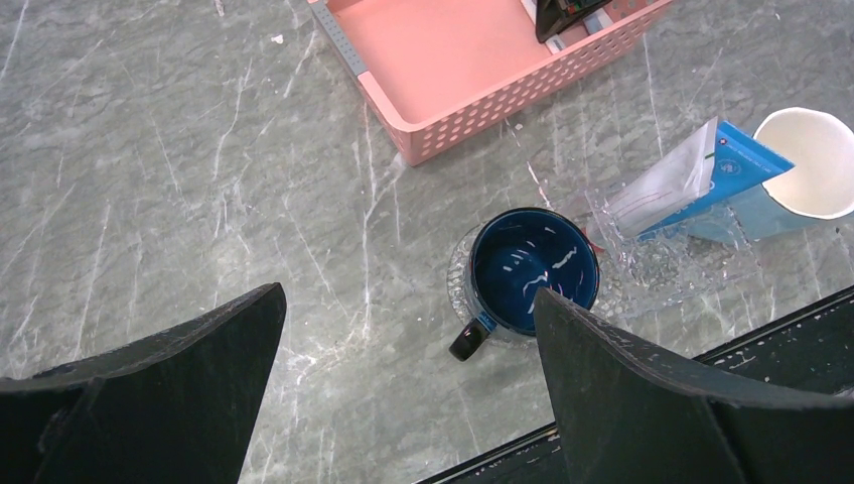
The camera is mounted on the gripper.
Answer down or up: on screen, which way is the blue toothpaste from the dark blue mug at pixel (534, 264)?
up
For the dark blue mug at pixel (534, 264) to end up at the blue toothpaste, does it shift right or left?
right
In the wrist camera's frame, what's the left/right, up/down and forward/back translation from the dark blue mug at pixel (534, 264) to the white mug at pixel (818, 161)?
right 20.1 cm; up 7.9 cm; back 5.1 cm
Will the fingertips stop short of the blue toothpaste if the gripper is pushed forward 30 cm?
no
